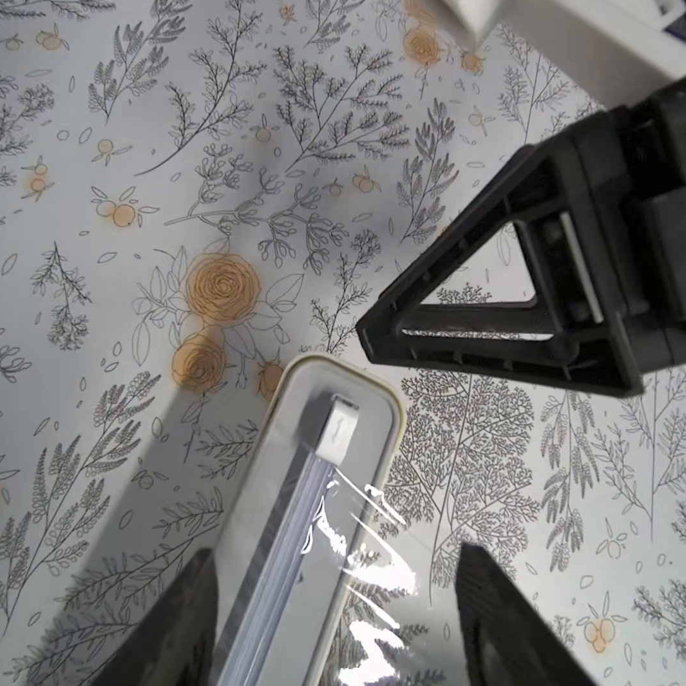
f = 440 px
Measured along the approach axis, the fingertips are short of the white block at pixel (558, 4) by 3.0 inches.
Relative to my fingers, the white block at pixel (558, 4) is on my right.
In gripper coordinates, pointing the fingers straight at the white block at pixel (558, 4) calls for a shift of 2.3 inches to the right and 4.2 inches up.
